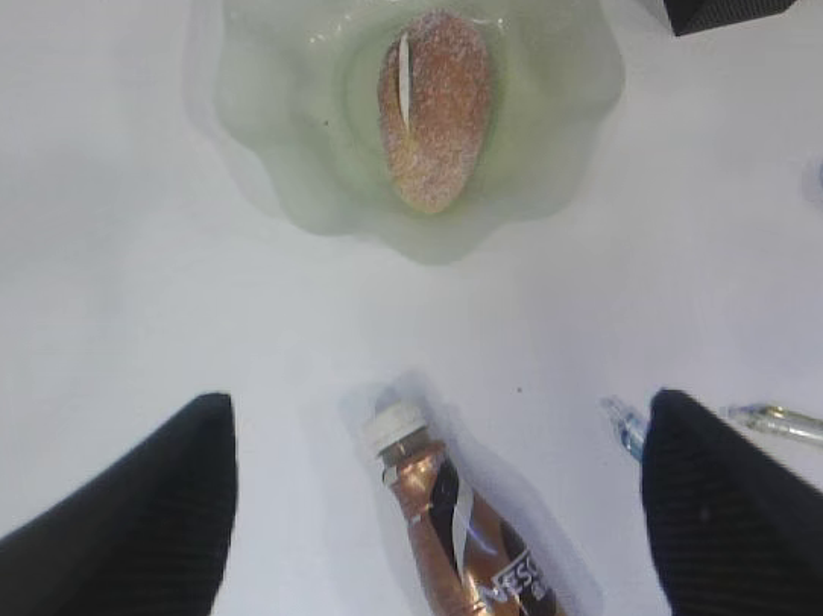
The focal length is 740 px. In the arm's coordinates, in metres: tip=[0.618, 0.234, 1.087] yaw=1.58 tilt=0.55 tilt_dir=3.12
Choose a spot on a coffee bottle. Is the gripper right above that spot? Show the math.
Coffee bottle: at (463, 537)
Where the gripper would land: (422, 399)
Offset right in the image ≈ 0.019 m
Offset up in the image ≈ -0.064 m
Image right, in the arm's axes = (cos(yaw), sin(yaw)) = (cos(1.58), sin(1.58)) = (-0.009, 1.000)
Image up, in the arm's axes = (-sin(yaw), cos(yaw)) = (-1.000, -0.009)
Move = offset right × image right + offset up × image up = 0.019 × (-0.009, 1.000) + (-0.064) × (-1.000, -0.009) = (0.064, 0.020) m
New position = tip + move = (0.618, 0.234) + (0.064, 0.020) = (0.682, 0.254) m
Distance to move = √(0.064² + 0.020²) = 0.067 m
Lined up (within 0.02 m)? 0.067 ≥ 0.02, so no
